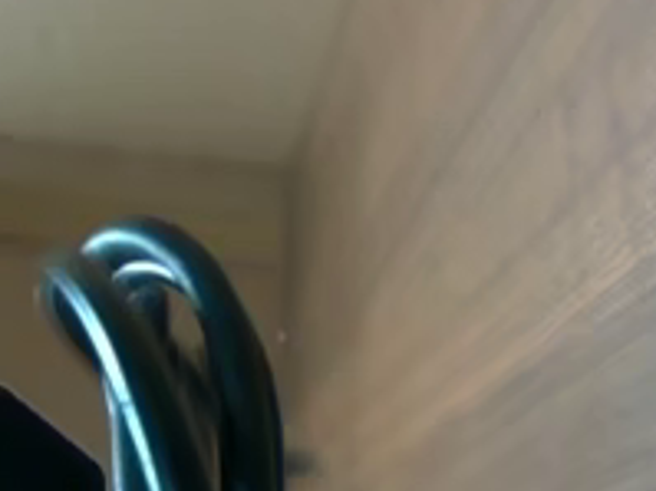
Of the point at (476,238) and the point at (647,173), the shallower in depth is the point at (647,173).
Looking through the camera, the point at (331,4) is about 86.0 centimetres away.
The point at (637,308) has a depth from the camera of 37.0 centimetres.
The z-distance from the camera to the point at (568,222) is 43.2 centimetres.
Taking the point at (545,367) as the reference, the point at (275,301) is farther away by 61.3 centimetres.
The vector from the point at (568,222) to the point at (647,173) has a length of 6.2 centimetres.
